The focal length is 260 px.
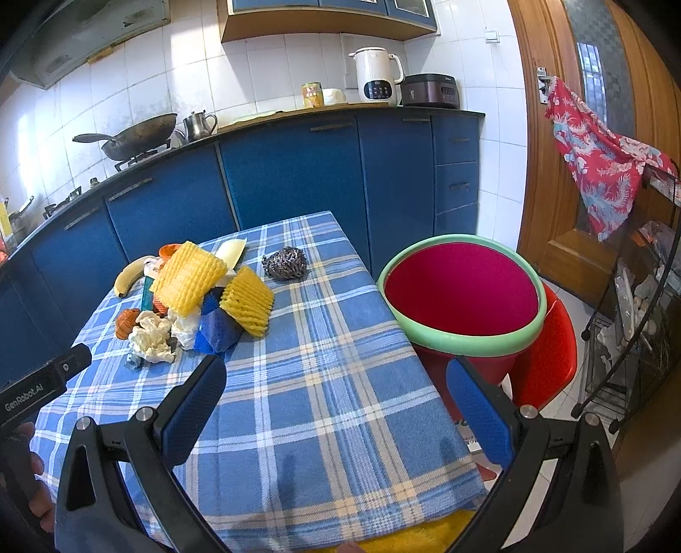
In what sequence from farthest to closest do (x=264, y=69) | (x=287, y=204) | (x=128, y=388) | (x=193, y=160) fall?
(x=264, y=69)
(x=287, y=204)
(x=193, y=160)
(x=128, y=388)

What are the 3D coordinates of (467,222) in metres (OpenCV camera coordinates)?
(0.712, -0.331, 1.302)

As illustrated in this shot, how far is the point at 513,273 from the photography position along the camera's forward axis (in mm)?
348

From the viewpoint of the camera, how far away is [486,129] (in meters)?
1.022

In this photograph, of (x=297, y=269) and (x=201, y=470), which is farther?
(x=297, y=269)

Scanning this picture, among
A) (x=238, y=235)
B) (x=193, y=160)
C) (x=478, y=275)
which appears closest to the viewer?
(x=478, y=275)

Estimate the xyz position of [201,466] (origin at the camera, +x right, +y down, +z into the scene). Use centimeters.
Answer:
(-10.8, 14.5, 14.5)

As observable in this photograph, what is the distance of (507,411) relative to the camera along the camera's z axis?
64 mm

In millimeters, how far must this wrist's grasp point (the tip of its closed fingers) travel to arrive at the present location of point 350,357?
104

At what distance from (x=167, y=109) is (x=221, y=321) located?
46.54 inches

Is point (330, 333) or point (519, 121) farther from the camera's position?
point (519, 121)

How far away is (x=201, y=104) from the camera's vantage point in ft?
2.833

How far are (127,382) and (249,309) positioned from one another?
18.8 centimetres

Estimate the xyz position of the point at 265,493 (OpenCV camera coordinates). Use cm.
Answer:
(-5.0, 14.5, 13.0)

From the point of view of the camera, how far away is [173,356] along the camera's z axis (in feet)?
0.816

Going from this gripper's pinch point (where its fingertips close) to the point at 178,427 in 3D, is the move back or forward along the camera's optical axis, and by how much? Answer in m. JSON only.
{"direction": "back", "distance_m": 0.066}

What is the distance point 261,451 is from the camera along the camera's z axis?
0.159 metres

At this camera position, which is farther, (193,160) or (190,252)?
(193,160)

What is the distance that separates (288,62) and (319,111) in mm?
642

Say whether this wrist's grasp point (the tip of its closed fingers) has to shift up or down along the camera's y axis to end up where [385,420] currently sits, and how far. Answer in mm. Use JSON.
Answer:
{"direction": "down", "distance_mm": 66}

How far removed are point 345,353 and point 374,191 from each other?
82.0cm

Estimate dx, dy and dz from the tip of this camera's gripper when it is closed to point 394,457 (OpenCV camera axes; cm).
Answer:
(3.7, 8.3, 1.7)

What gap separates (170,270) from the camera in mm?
251

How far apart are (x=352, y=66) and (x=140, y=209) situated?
1.277m

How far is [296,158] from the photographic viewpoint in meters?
0.742

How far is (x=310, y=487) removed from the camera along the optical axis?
0.134 metres

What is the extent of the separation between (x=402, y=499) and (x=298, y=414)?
104 millimetres
